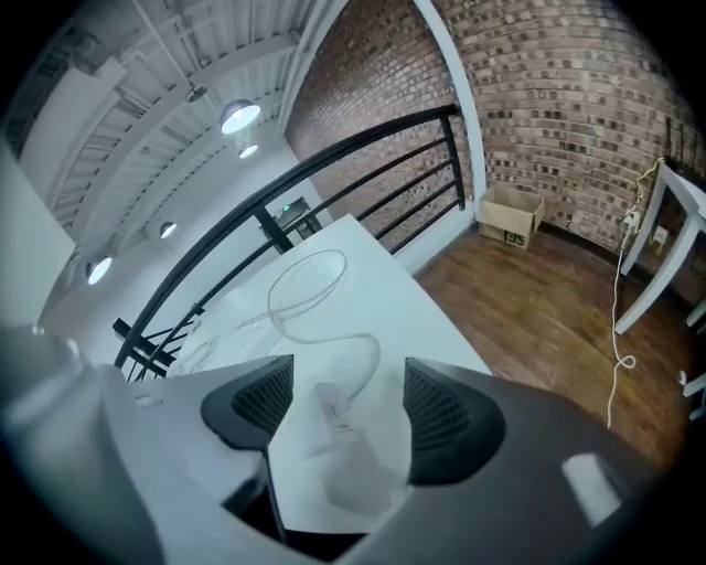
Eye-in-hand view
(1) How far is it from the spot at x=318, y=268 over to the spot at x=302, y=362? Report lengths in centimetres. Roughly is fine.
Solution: 20 centimetres
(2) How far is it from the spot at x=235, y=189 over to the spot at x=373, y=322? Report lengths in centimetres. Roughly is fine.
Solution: 549 centimetres
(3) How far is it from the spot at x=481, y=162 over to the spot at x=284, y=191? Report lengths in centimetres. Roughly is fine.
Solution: 133 centimetres
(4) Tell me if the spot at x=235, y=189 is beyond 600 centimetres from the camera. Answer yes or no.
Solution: No
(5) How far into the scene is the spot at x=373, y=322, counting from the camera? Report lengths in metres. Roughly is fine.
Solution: 0.20 metres
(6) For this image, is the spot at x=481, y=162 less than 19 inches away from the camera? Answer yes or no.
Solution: No
